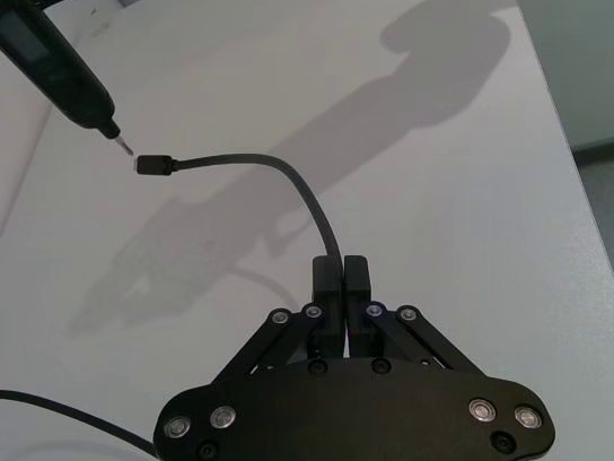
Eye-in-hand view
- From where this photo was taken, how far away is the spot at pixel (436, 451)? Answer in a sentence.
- The distance between the lens and the spot at pixel (436, 451) is 9.7 centimeters.
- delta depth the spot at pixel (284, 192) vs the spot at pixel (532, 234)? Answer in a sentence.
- The depth of the spot at pixel (284, 192) exceeds that of the spot at pixel (532, 234) by 9.5 centimeters.
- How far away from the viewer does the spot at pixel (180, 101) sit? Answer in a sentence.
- The distance between the camera and the spot at pixel (180, 101) comes out to 49.3 centimeters.
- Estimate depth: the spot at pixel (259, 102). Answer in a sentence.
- From the viewpoint of this photo, the spot at pixel (259, 102) is 43.1 centimeters away.
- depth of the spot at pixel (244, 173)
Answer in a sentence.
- Along the camera's viewing axis, the spot at pixel (244, 173) is 38.9 centimeters out.
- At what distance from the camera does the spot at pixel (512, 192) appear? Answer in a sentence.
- Relative to the camera, the spot at pixel (512, 192) sits at a depth of 28.1 centimeters.
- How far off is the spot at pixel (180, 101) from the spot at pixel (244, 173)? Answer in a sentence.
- Measured in 3D, the distance from the spot at pixel (244, 173) to the spot at pixel (180, 101) is 16.4 centimeters.
